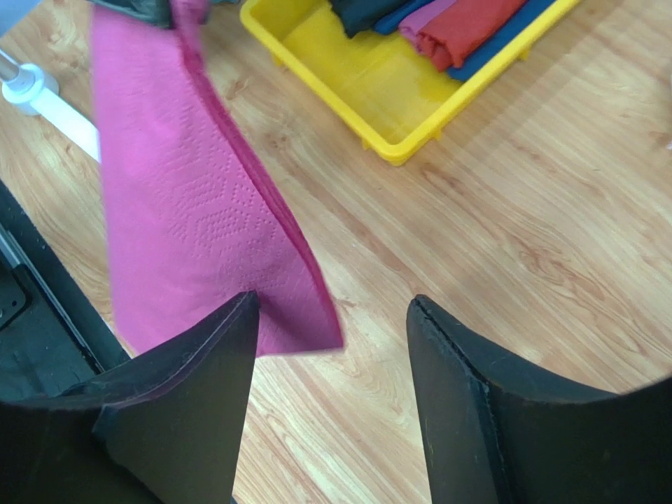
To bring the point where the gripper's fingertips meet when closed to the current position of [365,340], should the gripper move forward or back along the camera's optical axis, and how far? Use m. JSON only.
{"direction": "forward", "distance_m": 0.288}

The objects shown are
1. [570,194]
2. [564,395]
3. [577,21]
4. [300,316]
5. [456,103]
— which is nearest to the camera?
[564,395]

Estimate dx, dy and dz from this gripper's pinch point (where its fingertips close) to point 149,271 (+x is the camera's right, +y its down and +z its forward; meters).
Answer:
(-0.068, -0.009, 0.020)

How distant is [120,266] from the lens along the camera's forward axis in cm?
17.7

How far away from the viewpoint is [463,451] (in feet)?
0.271

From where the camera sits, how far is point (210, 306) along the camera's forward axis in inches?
6.59

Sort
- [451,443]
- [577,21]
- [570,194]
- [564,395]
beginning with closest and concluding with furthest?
[564,395], [451,443], [570,194], [577,21]

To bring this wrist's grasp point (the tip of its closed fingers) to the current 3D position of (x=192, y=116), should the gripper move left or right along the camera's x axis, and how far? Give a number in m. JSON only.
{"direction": "left", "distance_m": 0.037}

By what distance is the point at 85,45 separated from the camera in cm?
58.1

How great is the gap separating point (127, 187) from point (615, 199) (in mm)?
438

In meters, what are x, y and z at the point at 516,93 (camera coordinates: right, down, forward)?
(0.188, -0.165, 0.469)

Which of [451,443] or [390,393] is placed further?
[390,393]

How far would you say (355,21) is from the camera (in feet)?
1.555

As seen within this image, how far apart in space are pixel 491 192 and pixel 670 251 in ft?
0.546

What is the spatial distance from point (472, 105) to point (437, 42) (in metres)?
0.074

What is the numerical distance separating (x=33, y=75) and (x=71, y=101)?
48 millimetres

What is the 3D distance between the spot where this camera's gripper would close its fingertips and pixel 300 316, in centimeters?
1.1

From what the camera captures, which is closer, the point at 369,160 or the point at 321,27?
the point at 369,160

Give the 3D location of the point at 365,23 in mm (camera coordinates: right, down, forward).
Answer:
(31, -244, 479)

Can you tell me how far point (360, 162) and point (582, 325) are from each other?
26.5 cm

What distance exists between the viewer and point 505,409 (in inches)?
2.46

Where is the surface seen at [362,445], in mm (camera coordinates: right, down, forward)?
(24, 179, 417)

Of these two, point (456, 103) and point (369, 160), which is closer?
point (456, 103)

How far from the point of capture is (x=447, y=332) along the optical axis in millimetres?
106

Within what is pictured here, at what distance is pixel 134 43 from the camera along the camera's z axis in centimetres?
11.8

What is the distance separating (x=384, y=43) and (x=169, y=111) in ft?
1.450

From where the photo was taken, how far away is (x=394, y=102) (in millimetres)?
487
